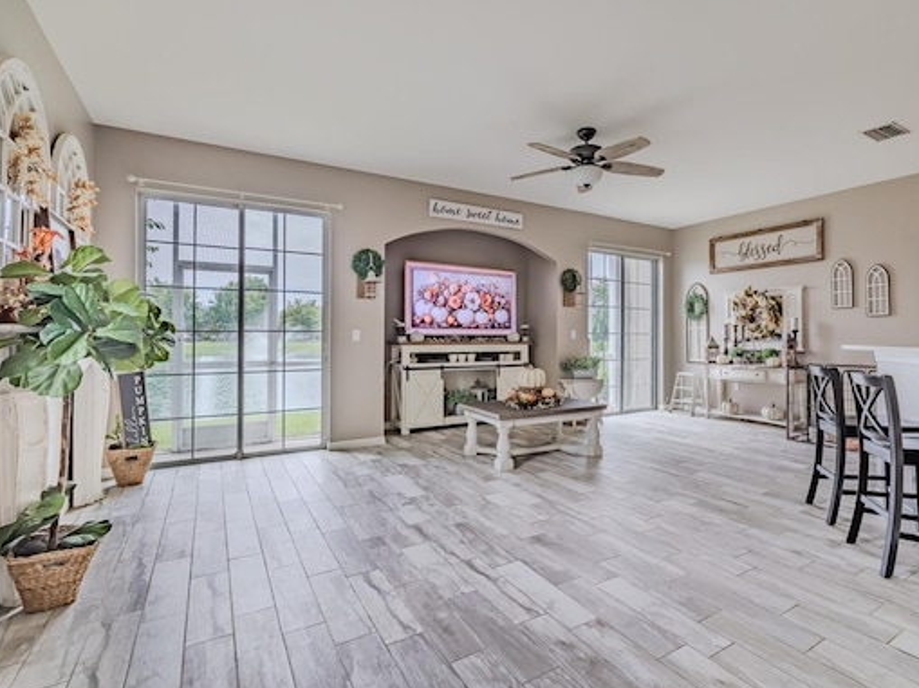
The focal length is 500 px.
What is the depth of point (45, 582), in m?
2.104
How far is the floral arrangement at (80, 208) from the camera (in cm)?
332.0
